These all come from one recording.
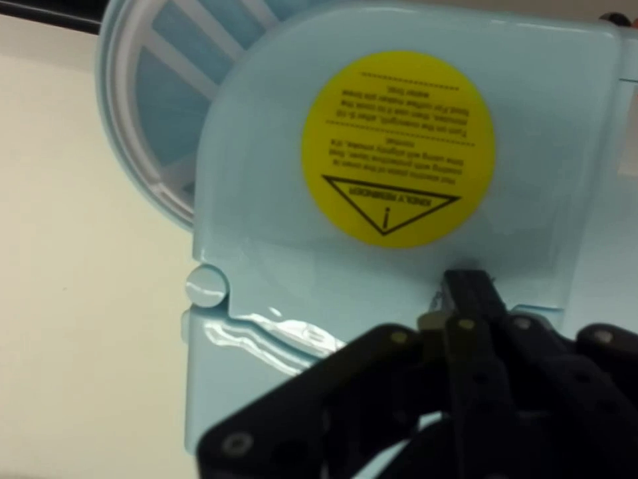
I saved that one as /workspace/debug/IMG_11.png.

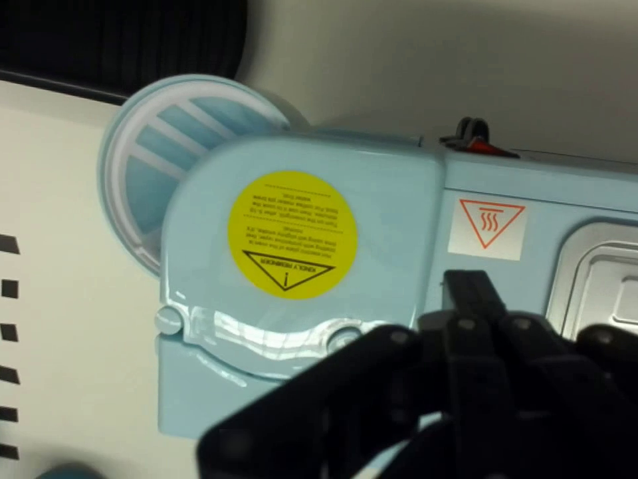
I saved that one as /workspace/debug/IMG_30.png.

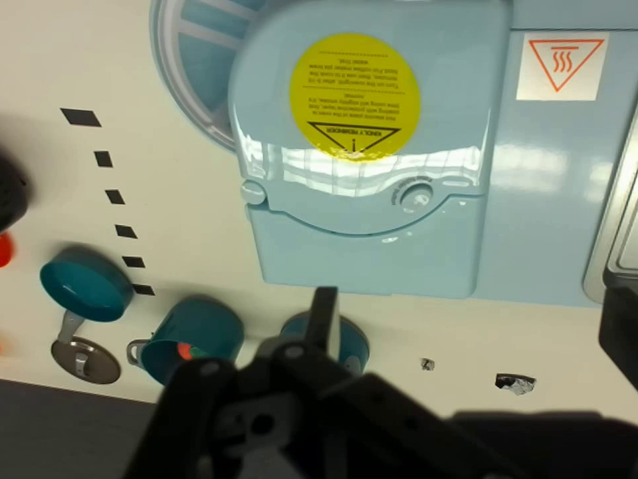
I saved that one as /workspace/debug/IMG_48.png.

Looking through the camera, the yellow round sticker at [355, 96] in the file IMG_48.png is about 23.5 cm away.
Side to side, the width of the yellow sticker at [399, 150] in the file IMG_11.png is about 6.5 cm.
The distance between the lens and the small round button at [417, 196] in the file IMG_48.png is 26.2 cm.
